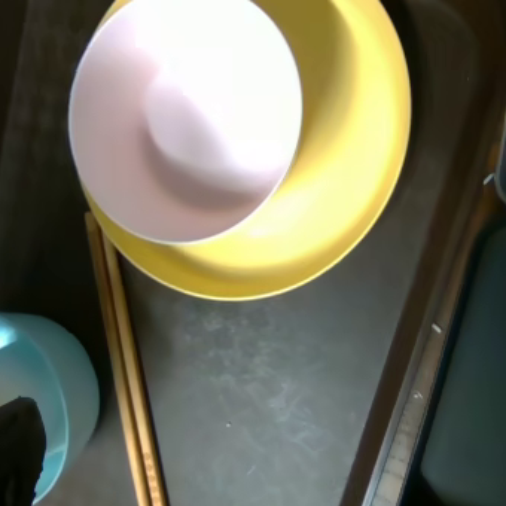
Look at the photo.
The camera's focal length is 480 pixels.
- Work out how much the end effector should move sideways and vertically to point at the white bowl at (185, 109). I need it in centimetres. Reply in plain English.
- Aligning the claw with the white bowl in the gripper frame takes 5.1 centimetres left and 3.9 centimetres up.
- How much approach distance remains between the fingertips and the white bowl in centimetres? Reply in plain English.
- Depth-wise, along the approach, the white bowl lies in front of the fingers by 20.7 centimetres.
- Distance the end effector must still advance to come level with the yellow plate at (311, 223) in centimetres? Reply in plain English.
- Looking down the gripper's axis, the fingertips are behind the yellow plate by 17.3 centimetres.
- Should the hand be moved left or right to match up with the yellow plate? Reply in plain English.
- Compared with the jaws, the yellow plate is off to the right.
